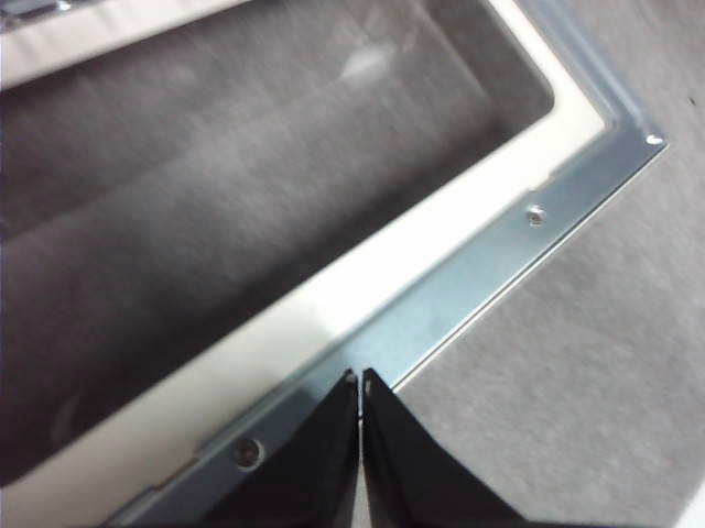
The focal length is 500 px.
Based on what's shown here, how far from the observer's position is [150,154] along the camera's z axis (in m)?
0.181

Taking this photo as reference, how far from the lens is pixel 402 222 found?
0.166 metres

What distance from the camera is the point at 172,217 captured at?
178mm

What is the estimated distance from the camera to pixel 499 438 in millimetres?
198

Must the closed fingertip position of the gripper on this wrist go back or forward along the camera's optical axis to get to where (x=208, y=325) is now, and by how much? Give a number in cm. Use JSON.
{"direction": "forward", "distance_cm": 4.8}

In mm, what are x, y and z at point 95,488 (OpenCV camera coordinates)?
(-61, 52, 116)

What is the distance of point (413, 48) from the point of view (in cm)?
23.7

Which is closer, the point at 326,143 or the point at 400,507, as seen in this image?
the point at 400,507

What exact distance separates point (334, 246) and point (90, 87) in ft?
0.344

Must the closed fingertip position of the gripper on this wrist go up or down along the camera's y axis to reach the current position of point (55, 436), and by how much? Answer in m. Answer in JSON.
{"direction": "down", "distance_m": 0.021}

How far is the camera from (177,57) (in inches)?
7.70

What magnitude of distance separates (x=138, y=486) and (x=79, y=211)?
9.5cm

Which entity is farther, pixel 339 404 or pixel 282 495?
pixel 339 404

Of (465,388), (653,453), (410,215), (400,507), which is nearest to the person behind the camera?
(400,507)

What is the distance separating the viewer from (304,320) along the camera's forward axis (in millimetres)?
145

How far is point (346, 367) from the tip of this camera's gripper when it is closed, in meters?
0.020

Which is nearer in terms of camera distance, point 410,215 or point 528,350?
point 410,215

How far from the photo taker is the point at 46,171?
168 mm

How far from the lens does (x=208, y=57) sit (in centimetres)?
20.0

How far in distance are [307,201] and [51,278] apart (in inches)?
3.58

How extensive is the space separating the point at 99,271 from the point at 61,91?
0.221 feet

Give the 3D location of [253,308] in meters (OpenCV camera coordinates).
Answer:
(-0.038, 0.016, 0.178)

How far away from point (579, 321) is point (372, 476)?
0.535 feet

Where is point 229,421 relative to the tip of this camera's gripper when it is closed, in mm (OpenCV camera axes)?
(-35, 11, 7)

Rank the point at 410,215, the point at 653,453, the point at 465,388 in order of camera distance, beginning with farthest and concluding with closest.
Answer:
the point at 653,453, the point at 465,388, the point at 410,215

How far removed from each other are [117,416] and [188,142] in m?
0.105

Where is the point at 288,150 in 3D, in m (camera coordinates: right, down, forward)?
(-0.029, -0.046, 0.200)
